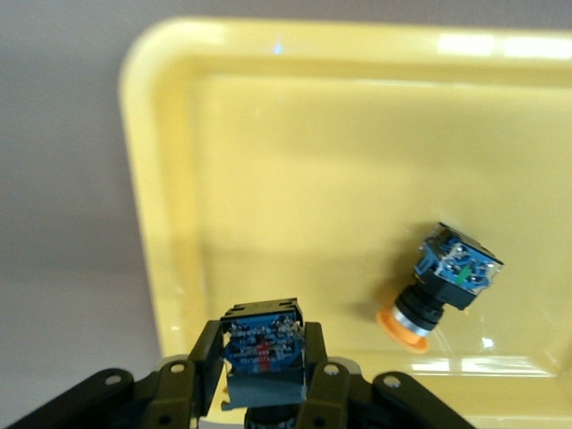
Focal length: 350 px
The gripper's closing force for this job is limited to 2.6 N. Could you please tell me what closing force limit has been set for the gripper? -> The closing force limit is 2.6 N.
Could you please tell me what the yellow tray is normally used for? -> It is normally used for holding or carrying items.
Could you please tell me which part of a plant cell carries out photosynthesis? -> The chloroplast
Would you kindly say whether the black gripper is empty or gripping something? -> The gripper is gripping something between its fingers.
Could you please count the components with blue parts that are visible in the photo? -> There are two components with blue parts.
What's the 3D distance the black-bodied button at pixel (x=260, y=343) to the yellow-orange cap at pixel (x=402, y=332), in metres? Number only. -> 0.111
